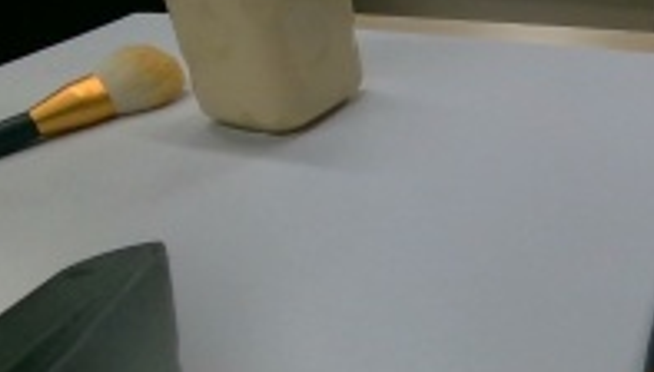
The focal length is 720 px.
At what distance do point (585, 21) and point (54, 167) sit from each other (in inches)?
52.65

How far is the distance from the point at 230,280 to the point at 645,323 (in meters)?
0.16

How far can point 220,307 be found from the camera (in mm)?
285

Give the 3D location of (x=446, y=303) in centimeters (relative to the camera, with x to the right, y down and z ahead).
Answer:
(4.4, 4.3, 25.8)

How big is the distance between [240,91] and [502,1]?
133.4 cm

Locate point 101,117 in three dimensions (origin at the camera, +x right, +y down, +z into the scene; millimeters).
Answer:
(-138, -42, 490)

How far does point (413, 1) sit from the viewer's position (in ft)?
5.77

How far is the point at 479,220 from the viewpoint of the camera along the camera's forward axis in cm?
30.0

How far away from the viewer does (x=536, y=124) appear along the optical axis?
1.217ft

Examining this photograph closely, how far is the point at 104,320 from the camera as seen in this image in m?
0.08

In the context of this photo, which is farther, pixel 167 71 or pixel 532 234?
pixel 167 71

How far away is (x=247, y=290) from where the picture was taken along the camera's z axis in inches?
11.50

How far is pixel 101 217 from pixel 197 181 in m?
0.05

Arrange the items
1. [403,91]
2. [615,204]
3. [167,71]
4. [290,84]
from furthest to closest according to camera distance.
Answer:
1. [167,71]
2. [403,91]
3. [290,84]
4. [615,204]

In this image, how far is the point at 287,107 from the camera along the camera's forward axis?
408 millimetres

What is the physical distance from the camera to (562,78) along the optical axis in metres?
0.42

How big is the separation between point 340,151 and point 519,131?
0.10 metres

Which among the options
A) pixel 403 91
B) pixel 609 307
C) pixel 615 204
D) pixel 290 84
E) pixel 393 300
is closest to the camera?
pixel 609 307

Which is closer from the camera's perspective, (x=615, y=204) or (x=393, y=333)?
(x=393, y=333)

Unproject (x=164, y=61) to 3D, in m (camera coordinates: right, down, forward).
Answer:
(-0.102, -0.080, 0.497)

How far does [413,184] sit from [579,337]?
132 millimetres

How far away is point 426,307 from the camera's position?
25.8 cm

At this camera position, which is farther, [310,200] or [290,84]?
[290,84]
